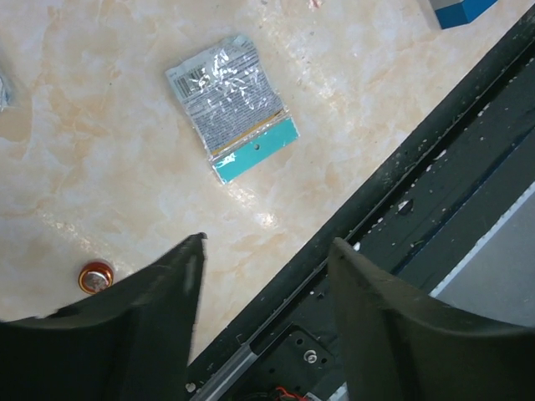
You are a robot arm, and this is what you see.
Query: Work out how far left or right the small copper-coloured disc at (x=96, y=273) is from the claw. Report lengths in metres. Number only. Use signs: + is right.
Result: -0.134
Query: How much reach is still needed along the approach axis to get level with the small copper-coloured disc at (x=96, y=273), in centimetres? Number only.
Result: 5.9
